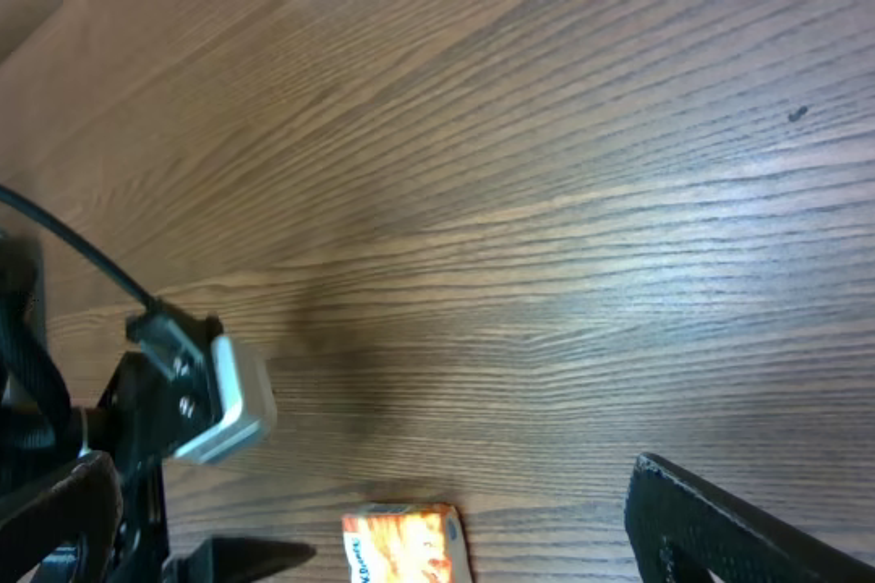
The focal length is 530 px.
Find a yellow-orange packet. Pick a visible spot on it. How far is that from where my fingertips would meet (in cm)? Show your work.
Where the fingertips would meet: pixel (368, 482), depth ≈ 9.5 cm
Yellow-orange packet: pixel (404, 536), depth ≈ 30.6 cm
Forward = object depth − fingertip depth = 30.6 − 9.5 = 21.1 cm
Right of the fingertips ≈ 2.1 cm
Down from the fingertips ≈ 11.0 cm
Total distance = √(forward² + right² + down²) = √(21.1² + 2.1² + 11.0²) = 23.9 cm
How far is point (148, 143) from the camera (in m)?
0.520
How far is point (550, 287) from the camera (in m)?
0.289
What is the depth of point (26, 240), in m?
0.676
